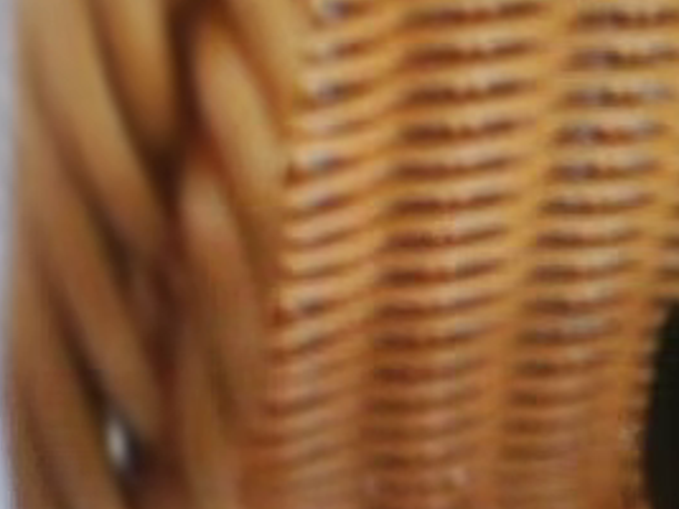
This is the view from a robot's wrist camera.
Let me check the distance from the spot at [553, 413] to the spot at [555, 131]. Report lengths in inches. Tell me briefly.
The spot at [553, 413] and the spot at [555, 131] are 2 inches apart.

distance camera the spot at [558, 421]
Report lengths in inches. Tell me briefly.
From the viewpoint of this photo, the spot at [558, 421] is 8 inches away.

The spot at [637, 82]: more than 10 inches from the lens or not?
nope

